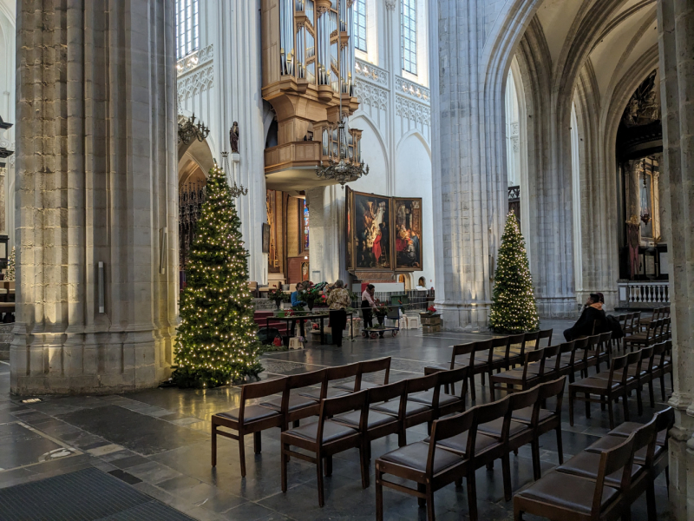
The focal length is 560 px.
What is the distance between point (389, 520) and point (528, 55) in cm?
2060

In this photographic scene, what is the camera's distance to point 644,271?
24.0 metres

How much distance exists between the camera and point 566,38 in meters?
20.3

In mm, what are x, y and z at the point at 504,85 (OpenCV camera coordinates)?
(4611, -5119, 16453)

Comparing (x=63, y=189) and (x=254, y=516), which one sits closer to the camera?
(x=254, y=516)

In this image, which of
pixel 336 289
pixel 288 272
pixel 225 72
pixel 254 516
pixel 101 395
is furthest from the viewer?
pixel 288 272

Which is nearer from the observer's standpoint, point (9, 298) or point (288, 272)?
point (9, 298)

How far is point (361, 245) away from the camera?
24.0 m

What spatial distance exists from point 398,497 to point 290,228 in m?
26.4

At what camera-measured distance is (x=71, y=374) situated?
7523 mm

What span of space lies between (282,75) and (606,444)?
1879 centimetres

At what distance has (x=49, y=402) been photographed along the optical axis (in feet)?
23.0

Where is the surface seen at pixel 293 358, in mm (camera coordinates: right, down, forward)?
(-1007, 1843, 10609)

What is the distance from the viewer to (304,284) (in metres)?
16.6

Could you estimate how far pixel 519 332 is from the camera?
1345cm

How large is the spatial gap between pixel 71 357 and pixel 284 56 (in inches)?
609

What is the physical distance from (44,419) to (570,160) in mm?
20091

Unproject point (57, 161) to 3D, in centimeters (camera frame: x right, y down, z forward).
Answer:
(-398, -137, 773)

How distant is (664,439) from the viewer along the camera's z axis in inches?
140

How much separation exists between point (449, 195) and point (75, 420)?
1203 centimetres

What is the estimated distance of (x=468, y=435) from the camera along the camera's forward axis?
10.8 ft

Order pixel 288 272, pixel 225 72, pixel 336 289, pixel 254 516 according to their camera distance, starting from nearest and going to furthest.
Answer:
pixel 254 516 < pixel 336 289 < pixel 225 72 < pixel 288 272

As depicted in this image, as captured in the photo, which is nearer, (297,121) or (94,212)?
(94,212)
